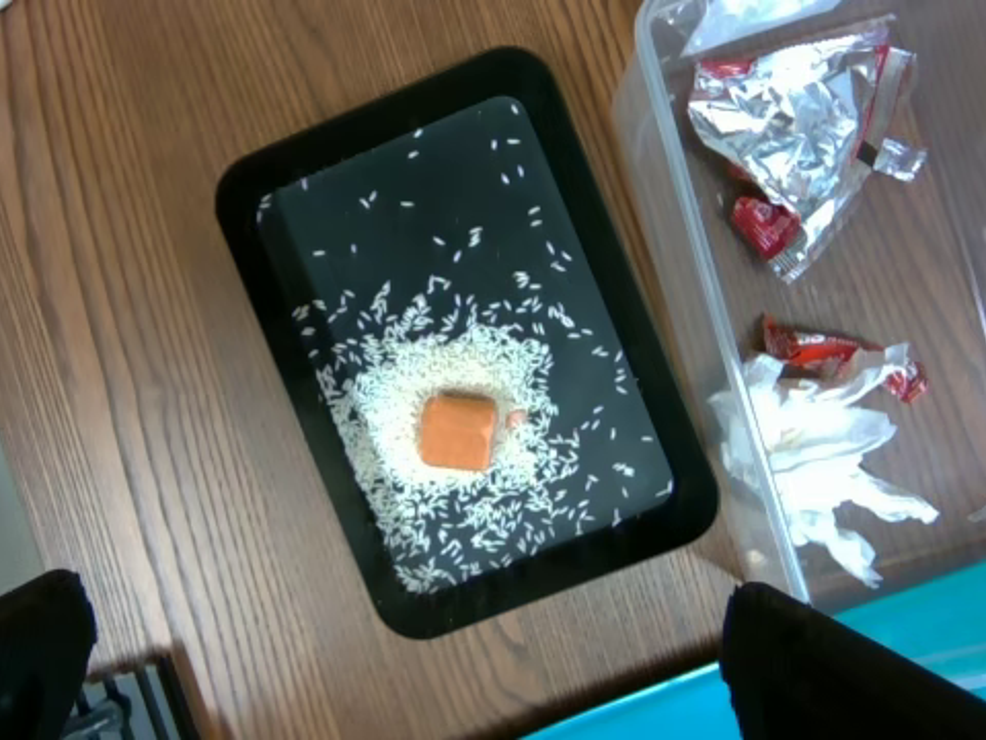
Operator: If the orange cube located at 459,420 rested centered on top of the black tray located at 504,72, would it hide the black tray located at 504,72 from a camera looking straight down? Return JSON.
Robot: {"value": "no"}
Operator: If the robot must push one through a tight opening, which is the riskier choice, the orange cube located at 459,420 or the black tray located at 504,72? Return JSON.
Robot: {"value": "the black tray"}
